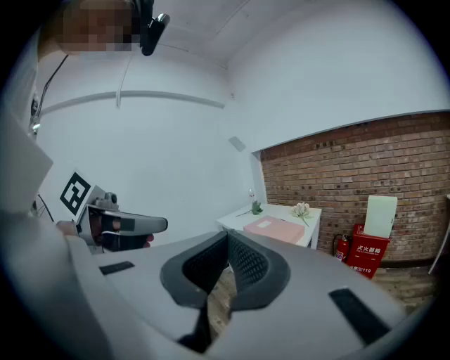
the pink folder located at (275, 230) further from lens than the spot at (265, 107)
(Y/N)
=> N
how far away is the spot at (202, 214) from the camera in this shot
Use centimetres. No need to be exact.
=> 108 centimetres
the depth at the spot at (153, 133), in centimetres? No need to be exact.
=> 88 centimetres
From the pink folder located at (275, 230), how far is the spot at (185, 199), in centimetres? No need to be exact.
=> 83 centimetres
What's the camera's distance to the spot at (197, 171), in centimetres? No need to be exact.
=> 111 centimetres
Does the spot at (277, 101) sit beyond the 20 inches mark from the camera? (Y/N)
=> Y
